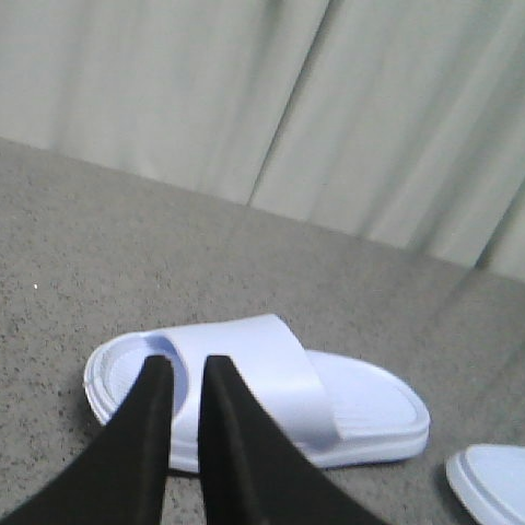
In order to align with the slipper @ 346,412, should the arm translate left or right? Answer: right
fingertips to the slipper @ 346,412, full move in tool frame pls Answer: right 4.0 inches, down 5.8 inches, forward 7.1 inches
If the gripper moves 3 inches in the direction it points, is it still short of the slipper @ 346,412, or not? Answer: yes
